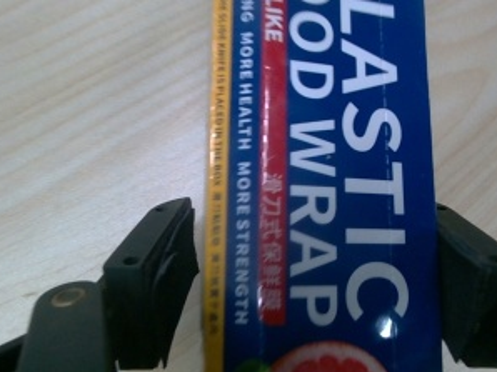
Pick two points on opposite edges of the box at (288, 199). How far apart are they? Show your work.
Physical size ~ 5.2 cm
Opposite edges: (207, 199), (434, 199)
Size in pixels = 434 - 207 = 227 px
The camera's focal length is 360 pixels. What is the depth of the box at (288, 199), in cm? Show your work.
Depth = focal length * physical size / size in pixels = 360 * 5.2 / 227 = 8.2 cm
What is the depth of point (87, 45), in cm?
12.7
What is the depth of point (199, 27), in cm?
13.3
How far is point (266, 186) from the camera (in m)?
0.078
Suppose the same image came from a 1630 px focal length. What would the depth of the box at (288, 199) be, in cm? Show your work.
Depth = focal length * physical size / size in pixels = 1630 * 5.2 / 227 = 37.3 cm
